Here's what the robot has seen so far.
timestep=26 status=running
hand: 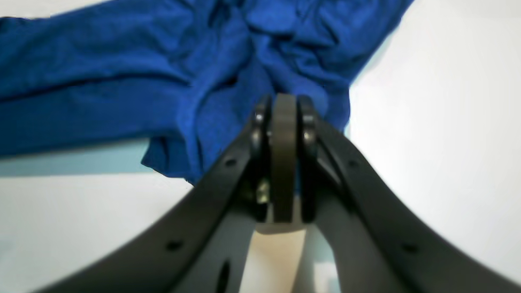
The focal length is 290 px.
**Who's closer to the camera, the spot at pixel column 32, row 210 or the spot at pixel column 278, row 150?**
spot at pixel column 278, row 150

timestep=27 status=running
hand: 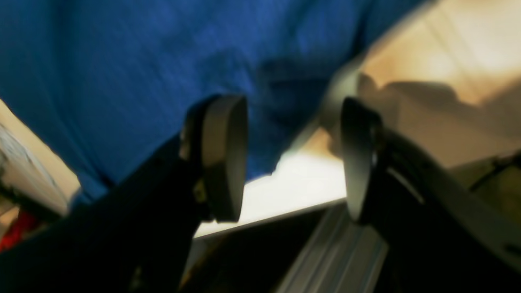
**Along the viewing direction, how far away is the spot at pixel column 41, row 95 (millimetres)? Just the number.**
362

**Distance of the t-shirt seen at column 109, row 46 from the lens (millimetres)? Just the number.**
232

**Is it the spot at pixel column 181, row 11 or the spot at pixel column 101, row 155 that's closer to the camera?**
spot at pixel column 181, row 11

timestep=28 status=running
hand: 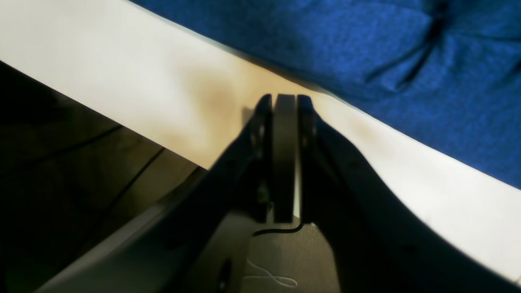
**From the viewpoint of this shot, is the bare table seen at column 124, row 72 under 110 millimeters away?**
No.

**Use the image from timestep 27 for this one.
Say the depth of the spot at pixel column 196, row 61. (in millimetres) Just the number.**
183

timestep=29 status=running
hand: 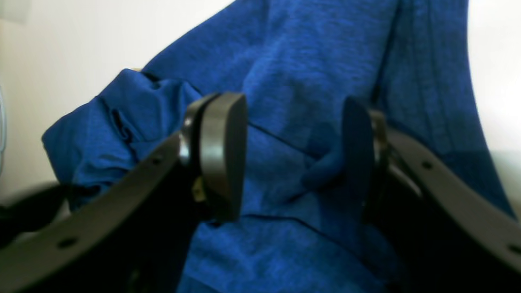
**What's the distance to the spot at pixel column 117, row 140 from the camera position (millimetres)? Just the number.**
235

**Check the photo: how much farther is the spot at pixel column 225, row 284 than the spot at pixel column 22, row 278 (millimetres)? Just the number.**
125

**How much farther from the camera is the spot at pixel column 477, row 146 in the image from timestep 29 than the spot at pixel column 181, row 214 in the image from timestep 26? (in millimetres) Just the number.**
46

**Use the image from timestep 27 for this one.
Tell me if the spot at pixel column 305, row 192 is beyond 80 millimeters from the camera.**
Yes.

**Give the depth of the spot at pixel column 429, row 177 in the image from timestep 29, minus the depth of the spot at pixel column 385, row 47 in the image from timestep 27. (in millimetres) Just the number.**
-45

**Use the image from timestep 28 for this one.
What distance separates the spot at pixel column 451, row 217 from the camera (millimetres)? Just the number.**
161

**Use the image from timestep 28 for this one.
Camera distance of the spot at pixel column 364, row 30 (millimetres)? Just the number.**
140

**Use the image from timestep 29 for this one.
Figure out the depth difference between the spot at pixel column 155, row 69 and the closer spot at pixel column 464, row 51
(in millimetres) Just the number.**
87

